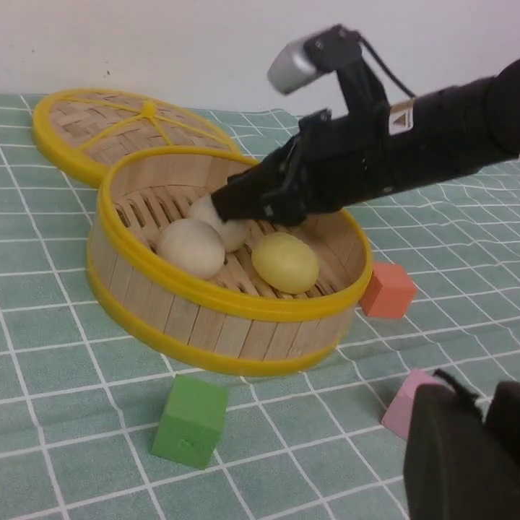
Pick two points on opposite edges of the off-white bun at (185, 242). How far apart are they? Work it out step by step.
Physical size ≈ 5.0 cm
Endpoints: (162, 230), (223, 261)
Size in pixels = √((223 - 162)² + (261 - 230)²) = 68 px
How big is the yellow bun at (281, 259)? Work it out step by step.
Physical size ≈ 5.4 cm
Endpoints: (256, 243), (315, 282)
Size in pixels = √((315 - 256)² + (282 - 243)²) = 71 px
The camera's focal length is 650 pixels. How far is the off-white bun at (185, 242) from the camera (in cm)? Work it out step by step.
Distance = focal length · physical size / size in pixels = 650 · 5.0 / 68 = 47.8 cm
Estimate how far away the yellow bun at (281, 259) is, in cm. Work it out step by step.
Distance = focal length · physical size / size in pixels = 650 · 5.4 / 71 = 49.4 cm
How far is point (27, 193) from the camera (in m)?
0.560
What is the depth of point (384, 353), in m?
0.516
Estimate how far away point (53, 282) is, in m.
0.476
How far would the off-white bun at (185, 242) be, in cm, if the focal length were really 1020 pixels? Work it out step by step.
Distance = focal length · physical size / size in pixels = 1020 · 5.0 / 68 = 75.0 cm
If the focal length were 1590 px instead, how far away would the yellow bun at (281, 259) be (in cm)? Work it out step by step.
Distance = focal length · physical size / size in pixels = 1590 · 5.4 / 71 = 120.9 cm
